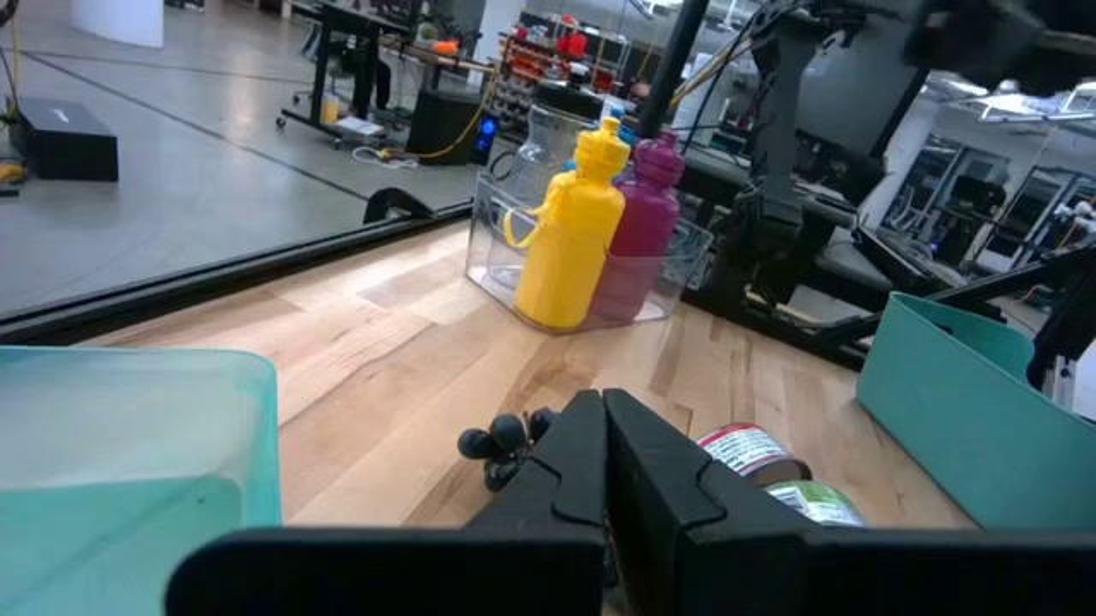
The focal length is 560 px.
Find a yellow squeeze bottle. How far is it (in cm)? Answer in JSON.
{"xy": [569, 240], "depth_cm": 49.5}
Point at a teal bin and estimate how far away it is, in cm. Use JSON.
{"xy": [1002, 445], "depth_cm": 42.4}
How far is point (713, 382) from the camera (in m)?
0.539
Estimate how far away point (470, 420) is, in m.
0.365
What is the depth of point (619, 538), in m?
0.087
